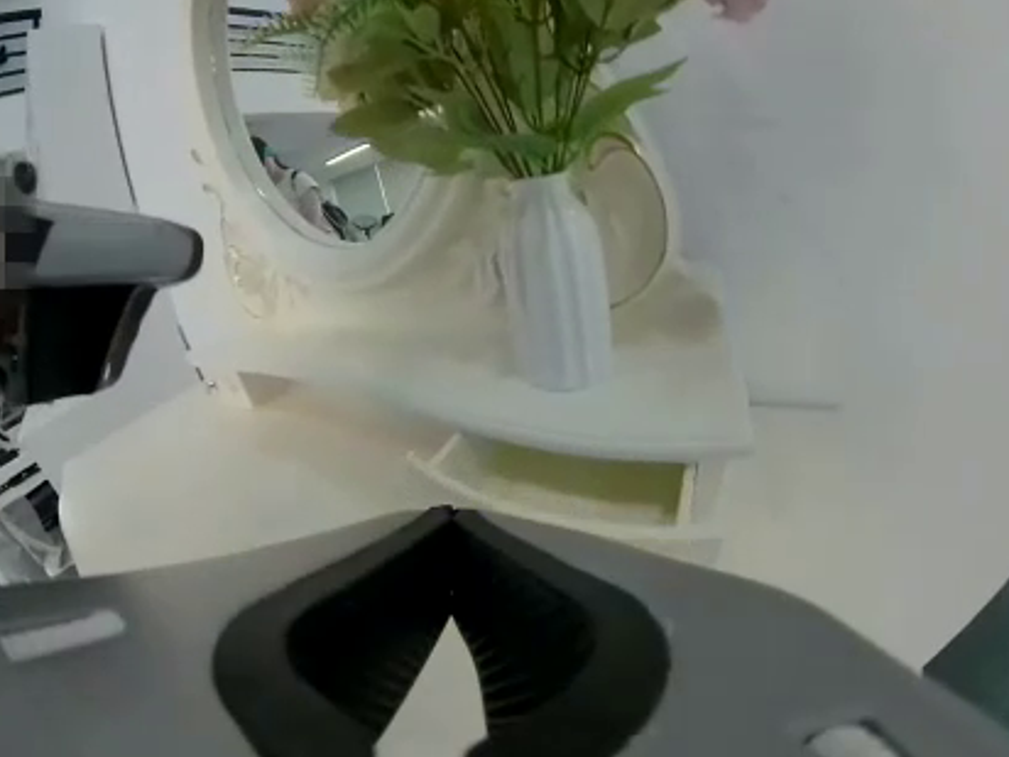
In this image, is the white vase narrower than 4 inches? (Y/N) Answer: Y.
Depth reading at the white vase? [inches] Answer: 7.6 inches.
What would a ruler say the white vase is, lengthwise? [inches] Answer: 4.8 inches.
